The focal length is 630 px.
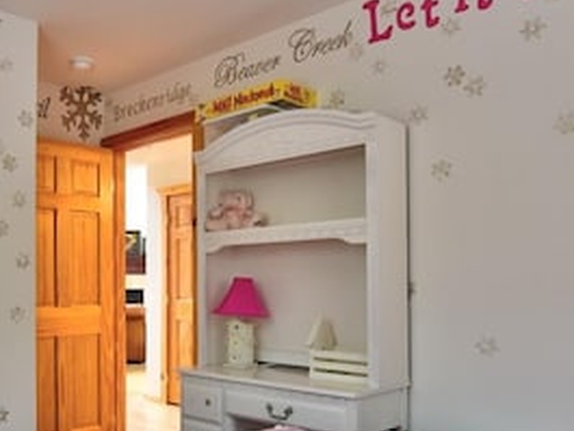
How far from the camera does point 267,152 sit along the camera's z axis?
2.90 metres

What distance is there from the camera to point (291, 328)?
3.12 metres

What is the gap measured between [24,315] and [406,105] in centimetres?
193

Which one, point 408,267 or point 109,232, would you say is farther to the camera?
point 109,232

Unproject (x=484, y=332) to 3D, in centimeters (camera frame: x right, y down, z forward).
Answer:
(71, 46, 259)

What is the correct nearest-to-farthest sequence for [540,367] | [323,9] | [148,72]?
[540,367] → [323,9] → [148,72]

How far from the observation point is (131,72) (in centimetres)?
371

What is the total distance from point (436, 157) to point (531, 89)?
388 millimetres

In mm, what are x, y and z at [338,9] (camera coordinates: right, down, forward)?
(194, -911, 3090)

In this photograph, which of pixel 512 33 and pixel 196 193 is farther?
pixel 196 193

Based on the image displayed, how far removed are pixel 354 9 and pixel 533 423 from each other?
1.85 metres

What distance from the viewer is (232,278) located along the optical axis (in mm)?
3347

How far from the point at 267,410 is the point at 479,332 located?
87 centimetres

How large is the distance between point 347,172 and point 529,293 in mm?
908

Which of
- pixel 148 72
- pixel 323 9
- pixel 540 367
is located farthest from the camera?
pixel 148 72

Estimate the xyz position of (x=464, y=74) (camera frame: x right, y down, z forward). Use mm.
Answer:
(641, -525, 2738)

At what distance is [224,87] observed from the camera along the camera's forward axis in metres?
3.46

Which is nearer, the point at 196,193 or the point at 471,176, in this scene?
the point at 471,176

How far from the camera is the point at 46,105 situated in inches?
146

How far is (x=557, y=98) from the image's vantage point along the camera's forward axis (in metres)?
2.54

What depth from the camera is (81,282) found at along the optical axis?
3667mm

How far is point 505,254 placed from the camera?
2580 mm

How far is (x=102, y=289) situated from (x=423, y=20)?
7.43 ft
